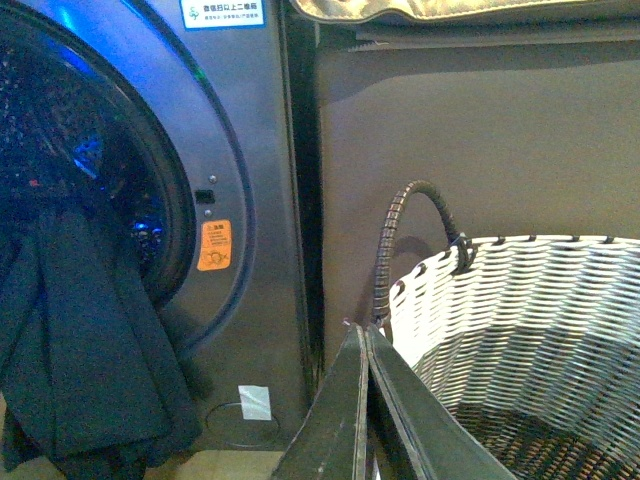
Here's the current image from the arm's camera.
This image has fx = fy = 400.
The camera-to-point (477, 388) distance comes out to 20.9 in.
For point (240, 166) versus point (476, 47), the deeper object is point (240, 166).
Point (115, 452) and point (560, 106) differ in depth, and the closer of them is point (560, 106).
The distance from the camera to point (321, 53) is 14.0 in.
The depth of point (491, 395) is 21.1 in.
